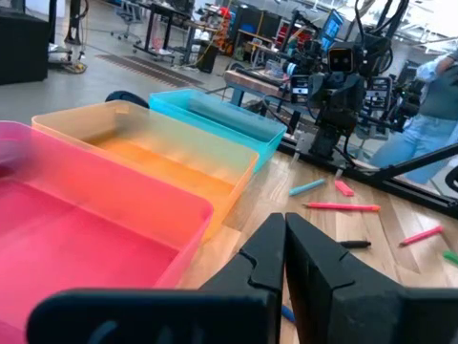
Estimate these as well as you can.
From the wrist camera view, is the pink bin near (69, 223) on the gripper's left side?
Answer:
Yes
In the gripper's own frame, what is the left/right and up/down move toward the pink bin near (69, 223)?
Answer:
0.211 m to the left, then 0.102 m down
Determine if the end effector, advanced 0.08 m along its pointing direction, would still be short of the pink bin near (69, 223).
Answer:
Yes
